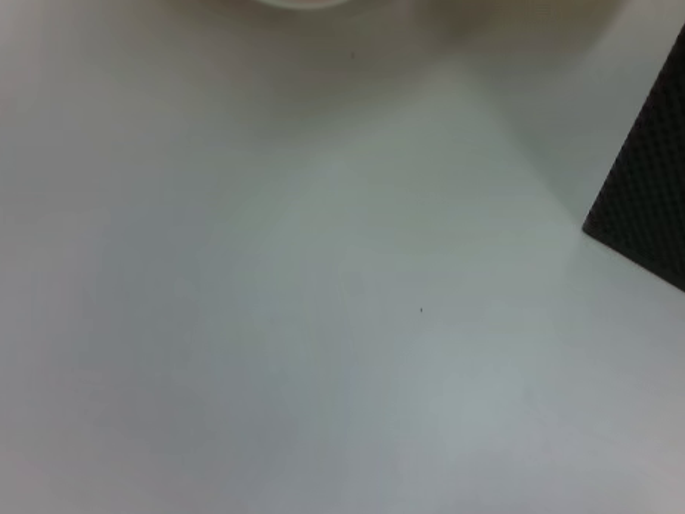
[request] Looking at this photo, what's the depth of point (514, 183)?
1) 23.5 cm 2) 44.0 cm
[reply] 1
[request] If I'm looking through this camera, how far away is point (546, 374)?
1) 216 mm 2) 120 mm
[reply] 1
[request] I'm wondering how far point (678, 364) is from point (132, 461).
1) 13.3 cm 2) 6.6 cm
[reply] 1
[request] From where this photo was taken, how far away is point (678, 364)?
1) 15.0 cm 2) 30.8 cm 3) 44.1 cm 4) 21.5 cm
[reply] 4
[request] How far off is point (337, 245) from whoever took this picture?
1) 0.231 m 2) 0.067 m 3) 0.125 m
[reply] 1
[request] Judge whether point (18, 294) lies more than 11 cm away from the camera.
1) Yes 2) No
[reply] 1
